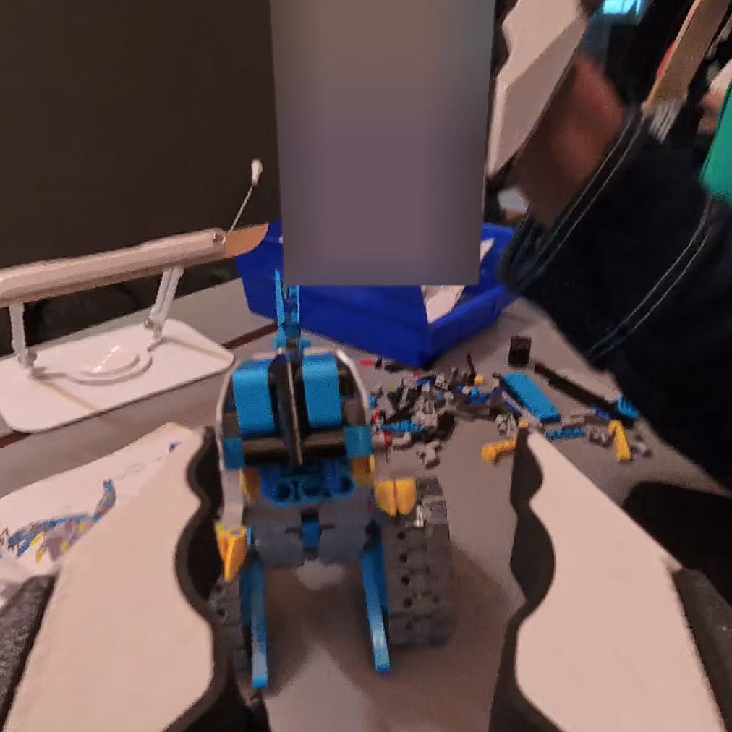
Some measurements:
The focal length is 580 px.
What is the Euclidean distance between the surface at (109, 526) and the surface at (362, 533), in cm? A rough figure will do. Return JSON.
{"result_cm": 20}

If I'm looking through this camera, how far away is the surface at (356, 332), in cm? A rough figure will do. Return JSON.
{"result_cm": 67}

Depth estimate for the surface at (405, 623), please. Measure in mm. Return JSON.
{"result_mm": 294}

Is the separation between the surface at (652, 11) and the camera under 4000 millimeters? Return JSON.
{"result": true}

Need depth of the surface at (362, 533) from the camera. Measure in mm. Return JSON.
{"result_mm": 281}

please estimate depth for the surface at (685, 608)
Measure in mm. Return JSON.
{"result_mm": 77}

